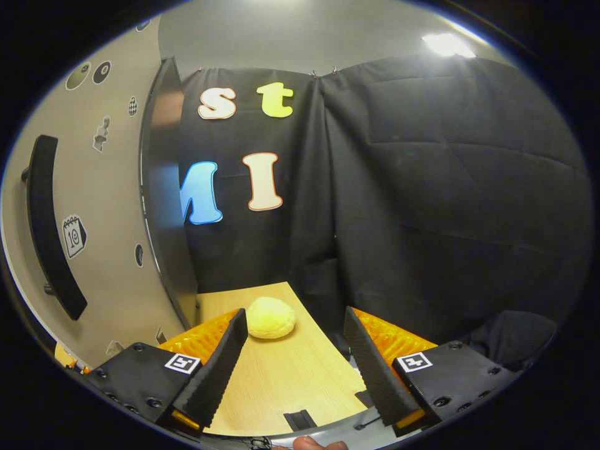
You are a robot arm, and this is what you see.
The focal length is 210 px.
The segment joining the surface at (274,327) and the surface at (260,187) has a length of 69.6 centimeters.
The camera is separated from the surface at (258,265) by 99.7 centimeters.
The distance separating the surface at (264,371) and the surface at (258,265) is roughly 62.6 centimeters.
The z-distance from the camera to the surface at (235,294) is 84.6 centimeters.
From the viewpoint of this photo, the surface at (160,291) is 33.4 centimeters away.
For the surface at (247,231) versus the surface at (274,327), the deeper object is the surface at (247,231).
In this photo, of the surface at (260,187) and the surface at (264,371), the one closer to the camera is the surface at (264,371).
